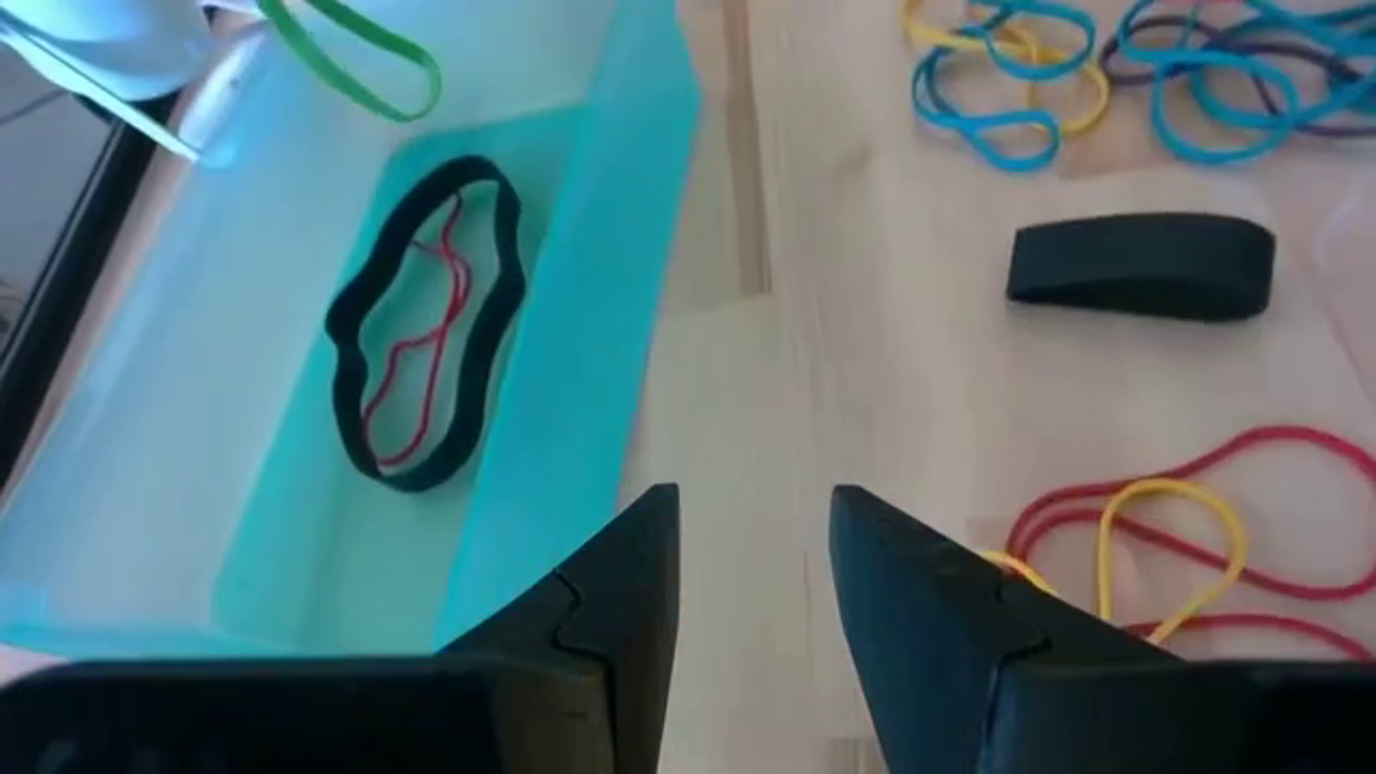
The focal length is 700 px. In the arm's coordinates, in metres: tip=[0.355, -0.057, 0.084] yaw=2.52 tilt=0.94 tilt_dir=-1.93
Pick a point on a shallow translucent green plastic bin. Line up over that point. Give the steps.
Shallow translucent green plastic bin: pixel (203, 540)
Going straight down, the gripper lands at: (841, 625)
Gap right in the image ≈ -0.245 m
Gap up in the image ≈ 0.050 m
Image right, in the arm's axes = (cos(yaw), sin(yaw)) = (cos(2.52), sin(2.52)) = (-0.813, 0.582)
Image up, in the arm's axes = (-sin(yaw), cos(yaw)) = (-0.582, -0.813)
Move = gap right · image right + gap up · image up = -0.245 · (-0.813, 0.582) + 0.050 · (-0.582, -0.813) = (0.170, -0.183) m
New position = tip + move = (0.355, -0.057) + (0.170, -0.183) = (0.525, -0.240) m
Length of the move = √(0.170² + (-0.183)²) = 0.250 m
Already lined up (within 0.02 m)? 0.250 ≥ 0.02, so no
